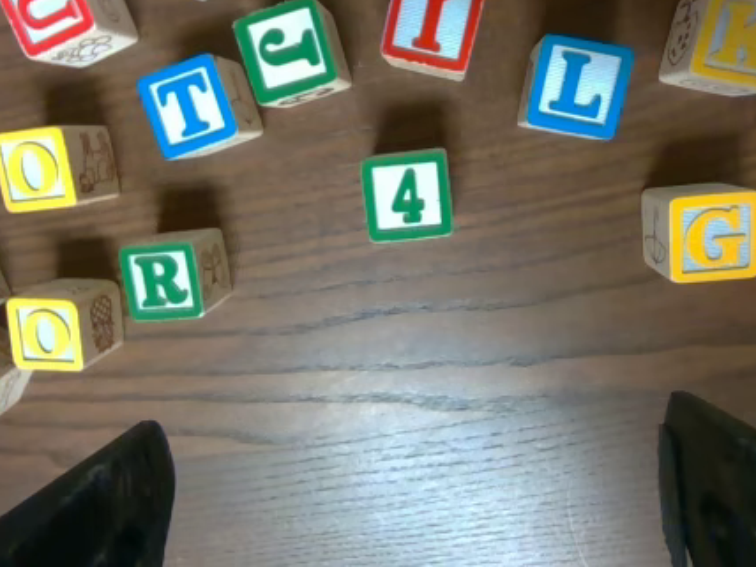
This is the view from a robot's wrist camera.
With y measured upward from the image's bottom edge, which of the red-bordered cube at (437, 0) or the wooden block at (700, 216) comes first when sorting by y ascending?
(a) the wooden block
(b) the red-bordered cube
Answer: a
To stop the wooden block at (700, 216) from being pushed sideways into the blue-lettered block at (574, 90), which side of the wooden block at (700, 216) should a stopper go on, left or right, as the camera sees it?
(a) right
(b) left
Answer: b
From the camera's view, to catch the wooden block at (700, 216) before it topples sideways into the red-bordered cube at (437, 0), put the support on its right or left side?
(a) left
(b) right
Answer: a
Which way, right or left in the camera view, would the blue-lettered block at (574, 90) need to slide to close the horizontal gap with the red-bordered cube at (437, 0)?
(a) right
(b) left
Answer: b
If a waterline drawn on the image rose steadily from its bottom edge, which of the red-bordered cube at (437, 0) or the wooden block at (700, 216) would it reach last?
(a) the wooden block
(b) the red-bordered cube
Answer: b
